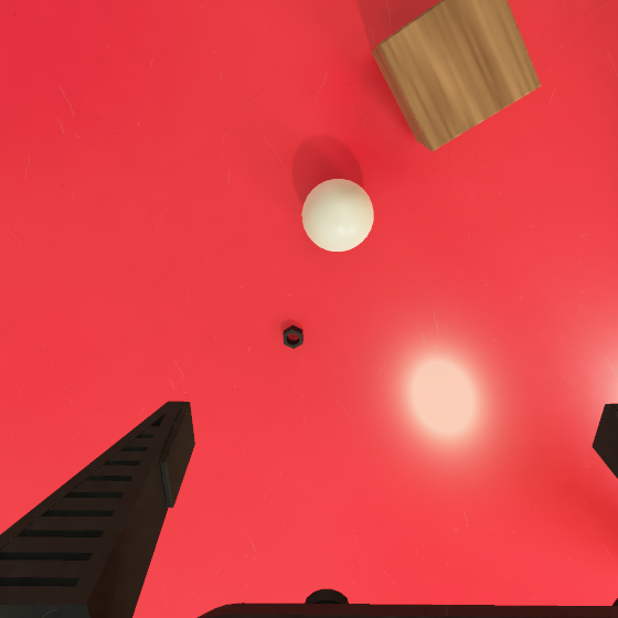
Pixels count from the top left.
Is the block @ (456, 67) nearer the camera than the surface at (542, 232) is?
yes
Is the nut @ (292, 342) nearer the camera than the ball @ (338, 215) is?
no
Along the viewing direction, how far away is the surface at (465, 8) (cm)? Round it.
19 centimeters
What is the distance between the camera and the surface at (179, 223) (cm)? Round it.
29 centimeters
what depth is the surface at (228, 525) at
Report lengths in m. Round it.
0.40 meters
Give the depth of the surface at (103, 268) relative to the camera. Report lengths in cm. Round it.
31 centimeters
